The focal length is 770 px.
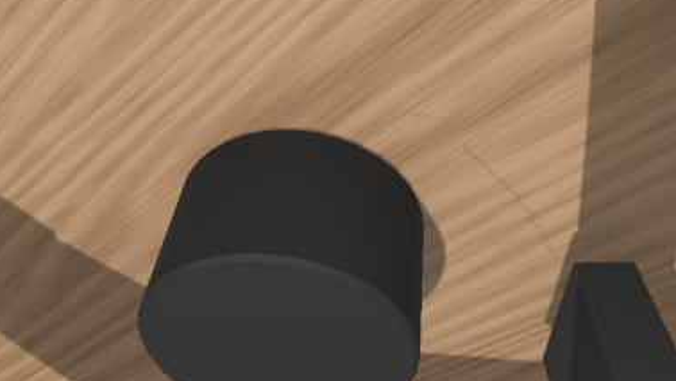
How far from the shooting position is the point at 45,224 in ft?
0.43

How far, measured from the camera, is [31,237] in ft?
0.44

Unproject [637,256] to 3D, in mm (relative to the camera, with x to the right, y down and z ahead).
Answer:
(47, 10, 122)

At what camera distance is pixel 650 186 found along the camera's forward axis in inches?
4.38

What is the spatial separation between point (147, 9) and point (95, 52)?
1.1 centimetres

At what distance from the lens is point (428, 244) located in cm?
12.5

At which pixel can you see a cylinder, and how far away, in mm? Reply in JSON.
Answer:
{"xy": [288, 279], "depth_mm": 95}

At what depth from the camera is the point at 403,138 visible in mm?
110

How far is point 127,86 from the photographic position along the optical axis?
0.355ft

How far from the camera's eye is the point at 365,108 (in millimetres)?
106

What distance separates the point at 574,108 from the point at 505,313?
0.05m

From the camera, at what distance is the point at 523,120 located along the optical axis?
105 mm

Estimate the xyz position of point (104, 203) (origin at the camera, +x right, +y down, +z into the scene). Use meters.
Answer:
(-0.038, 0.002, 0.126)
